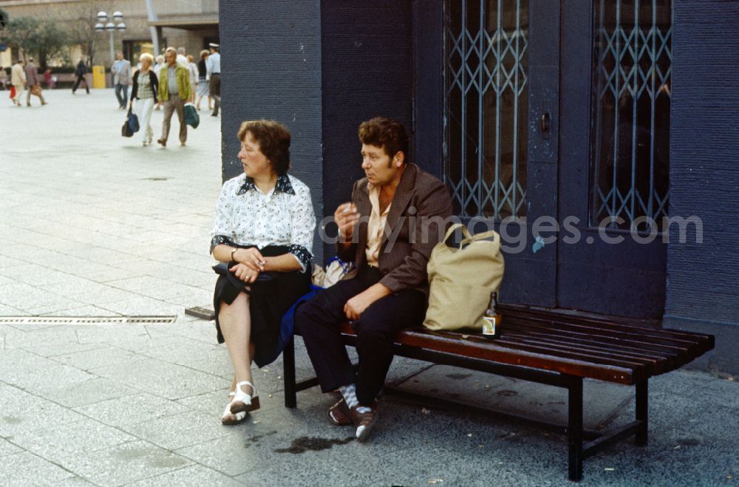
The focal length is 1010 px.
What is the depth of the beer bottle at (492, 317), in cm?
469.9
